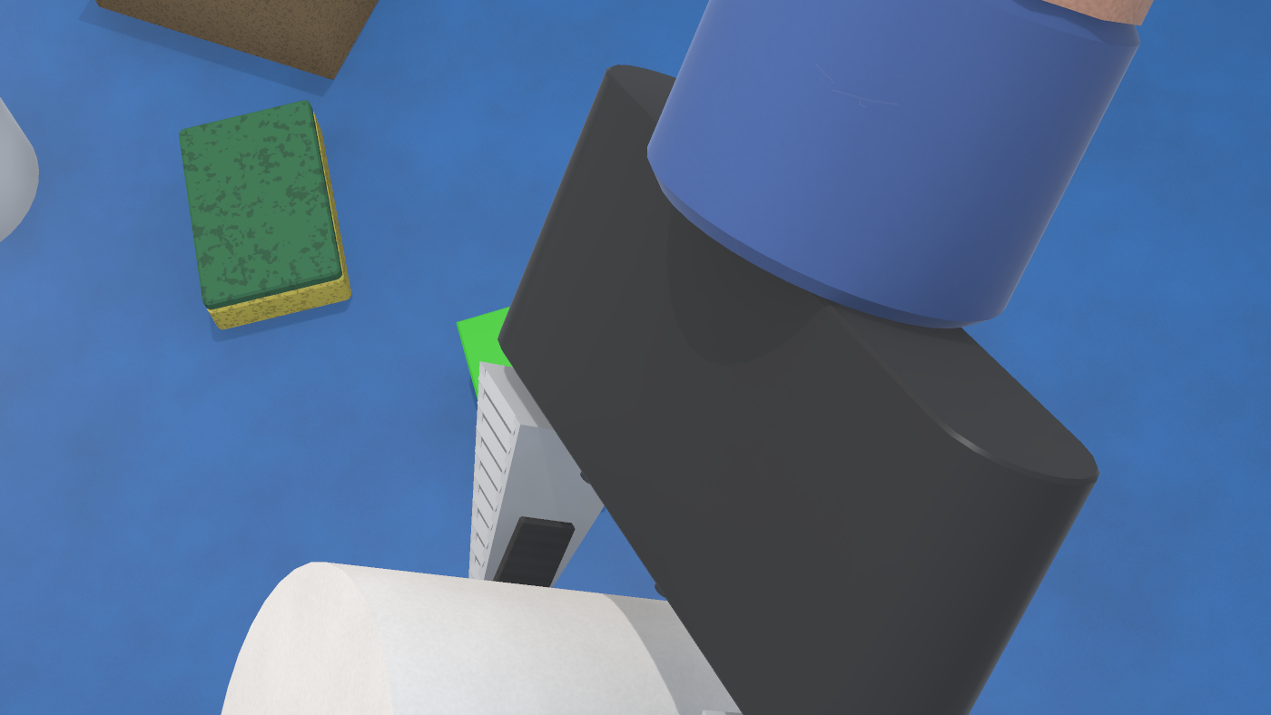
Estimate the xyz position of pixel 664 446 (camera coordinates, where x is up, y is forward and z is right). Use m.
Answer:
(-0.015, 0.333, 0.005)

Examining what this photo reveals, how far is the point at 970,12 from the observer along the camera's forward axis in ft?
0.93

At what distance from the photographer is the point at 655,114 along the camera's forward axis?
0.36 m

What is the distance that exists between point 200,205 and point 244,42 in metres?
0.09

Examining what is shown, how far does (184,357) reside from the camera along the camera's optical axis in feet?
2.76

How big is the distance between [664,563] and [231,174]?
56.1 centimetres

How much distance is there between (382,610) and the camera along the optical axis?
13.05 inches

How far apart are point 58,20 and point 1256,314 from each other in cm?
54.2

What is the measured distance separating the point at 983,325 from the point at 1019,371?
2.5 cm

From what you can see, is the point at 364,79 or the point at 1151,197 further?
the point at 364,79

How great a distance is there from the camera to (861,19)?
0.29m

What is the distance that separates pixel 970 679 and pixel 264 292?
1.895 ft

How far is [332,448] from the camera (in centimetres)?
81.5

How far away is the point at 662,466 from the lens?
1.090 ft

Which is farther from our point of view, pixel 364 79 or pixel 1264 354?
pixel 364 79

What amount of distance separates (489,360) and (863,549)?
50.7cm

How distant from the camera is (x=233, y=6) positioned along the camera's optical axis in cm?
87.3

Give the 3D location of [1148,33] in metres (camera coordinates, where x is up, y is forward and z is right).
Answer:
(0.139, 0.869, 0.221)

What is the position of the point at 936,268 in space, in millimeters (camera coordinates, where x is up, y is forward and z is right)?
(13, 299, 44)

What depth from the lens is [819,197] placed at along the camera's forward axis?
294mm

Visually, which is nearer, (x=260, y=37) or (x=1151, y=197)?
(x=1151, y=197)
